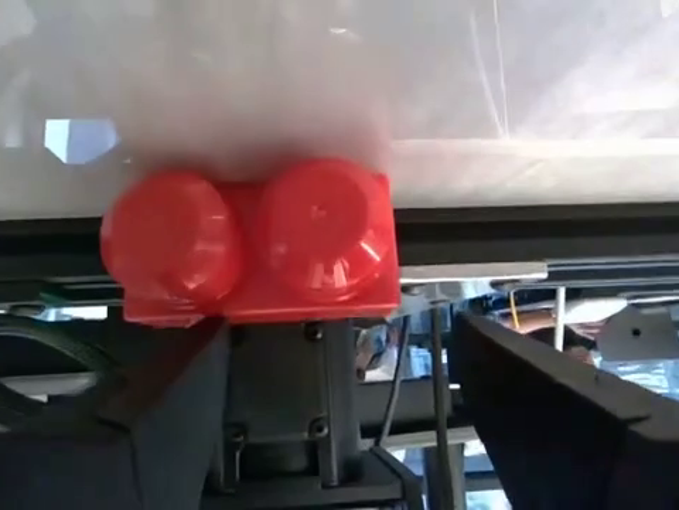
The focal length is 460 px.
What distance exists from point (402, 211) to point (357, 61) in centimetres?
7.9

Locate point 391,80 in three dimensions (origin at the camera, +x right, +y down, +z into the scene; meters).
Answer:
(0.009, -0.030, 0.079)

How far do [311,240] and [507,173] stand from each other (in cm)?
6.3

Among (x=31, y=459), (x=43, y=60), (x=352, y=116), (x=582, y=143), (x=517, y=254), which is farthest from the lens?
(x=517, y=254)

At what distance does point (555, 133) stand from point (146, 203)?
90mm

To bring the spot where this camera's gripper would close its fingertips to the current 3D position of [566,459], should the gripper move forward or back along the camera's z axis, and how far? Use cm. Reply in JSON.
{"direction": "back", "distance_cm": 3.9}

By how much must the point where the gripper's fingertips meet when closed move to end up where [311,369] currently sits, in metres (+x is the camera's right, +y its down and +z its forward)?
(-0.008, 0.013, 0.016)

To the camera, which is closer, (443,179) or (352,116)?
(352,116)

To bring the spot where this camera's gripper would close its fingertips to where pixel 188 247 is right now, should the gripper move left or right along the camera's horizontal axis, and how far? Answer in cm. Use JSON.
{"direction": "left", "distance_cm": 3.1}

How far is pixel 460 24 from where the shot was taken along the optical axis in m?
0.068

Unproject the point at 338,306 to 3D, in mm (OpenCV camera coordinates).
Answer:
(0, 11, 101)

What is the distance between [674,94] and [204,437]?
0.110 meters

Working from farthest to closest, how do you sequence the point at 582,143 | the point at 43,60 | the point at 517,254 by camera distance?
1. the point at 517,254
2. the point at 582,143
3. the point at 43,60

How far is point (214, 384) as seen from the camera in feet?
0.283

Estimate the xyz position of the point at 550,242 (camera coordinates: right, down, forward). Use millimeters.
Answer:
(74, -4, 168)

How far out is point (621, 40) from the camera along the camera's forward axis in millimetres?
76

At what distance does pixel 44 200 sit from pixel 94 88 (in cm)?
5.8

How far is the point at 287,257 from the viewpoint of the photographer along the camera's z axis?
0.093 m

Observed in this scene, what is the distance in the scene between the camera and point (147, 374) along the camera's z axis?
0.068 metres

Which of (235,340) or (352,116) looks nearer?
(352,116)

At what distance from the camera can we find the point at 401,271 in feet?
0.484

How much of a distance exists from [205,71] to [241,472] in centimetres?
10.4

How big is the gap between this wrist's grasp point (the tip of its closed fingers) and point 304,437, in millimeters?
34

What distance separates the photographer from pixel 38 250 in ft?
0.461

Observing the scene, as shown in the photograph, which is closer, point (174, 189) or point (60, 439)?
point (60, 439)

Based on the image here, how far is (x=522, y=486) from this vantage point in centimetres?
8.2

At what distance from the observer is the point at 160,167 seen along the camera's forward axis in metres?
0.102
